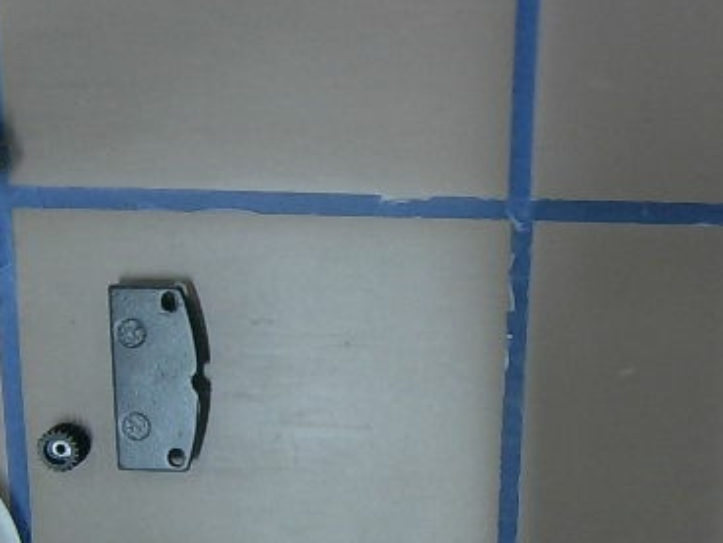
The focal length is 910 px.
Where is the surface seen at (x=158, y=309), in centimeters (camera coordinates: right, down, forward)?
(-9.3, 1.8, 43.0)

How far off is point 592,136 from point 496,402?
12.9cm

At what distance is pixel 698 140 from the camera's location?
392 mm

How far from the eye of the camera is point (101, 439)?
0.453 meters

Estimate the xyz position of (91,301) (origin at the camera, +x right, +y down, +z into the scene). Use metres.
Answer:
(-0.126, 0.015, 0.443)

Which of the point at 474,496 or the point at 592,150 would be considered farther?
the point at 474,496

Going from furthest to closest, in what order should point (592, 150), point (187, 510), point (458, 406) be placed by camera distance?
point (187, 510), point (458, 406), point (592, 150)

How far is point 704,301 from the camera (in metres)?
0.401

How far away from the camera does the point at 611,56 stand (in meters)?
0.393

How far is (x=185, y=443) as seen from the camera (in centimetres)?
43.7

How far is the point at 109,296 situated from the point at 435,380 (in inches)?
6.09

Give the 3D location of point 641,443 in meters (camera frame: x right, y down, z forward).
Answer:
(0.131, 0.081, 0.414)

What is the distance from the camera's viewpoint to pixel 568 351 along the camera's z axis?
16.27 inches

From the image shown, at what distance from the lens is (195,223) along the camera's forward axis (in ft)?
1.412

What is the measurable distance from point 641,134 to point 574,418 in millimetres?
133

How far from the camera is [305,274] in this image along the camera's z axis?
426 millimetres

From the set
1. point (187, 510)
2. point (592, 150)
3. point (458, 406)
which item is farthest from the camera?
point (187, 510)

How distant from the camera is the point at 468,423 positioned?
0.425 m

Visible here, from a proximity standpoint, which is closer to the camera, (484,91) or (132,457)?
(484,91)

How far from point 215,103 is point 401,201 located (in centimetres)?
9.4

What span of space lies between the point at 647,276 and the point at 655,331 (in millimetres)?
26

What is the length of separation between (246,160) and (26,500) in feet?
0.667

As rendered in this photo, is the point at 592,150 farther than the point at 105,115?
No
